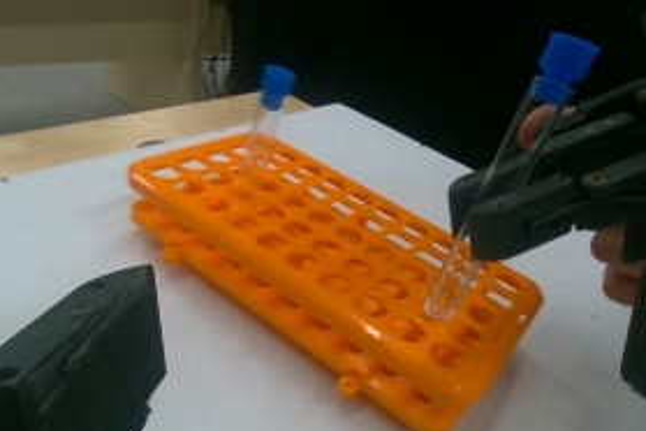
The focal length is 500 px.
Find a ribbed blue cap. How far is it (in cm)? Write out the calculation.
Position in the image: (570, 52)
Edges: (540, 60), (580, 78)
Size in pixels = sqrt((580 - 540)**2 + (78 - 60)**2) = 44 px
Actual size ~ 1.5 cm
Distance from the camera = focal length * actual size / size in pixels = 500 * 1.5 / 44 = 17.0 cm
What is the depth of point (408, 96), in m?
1.25
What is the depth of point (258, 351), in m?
0.28
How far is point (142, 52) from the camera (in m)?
1.66
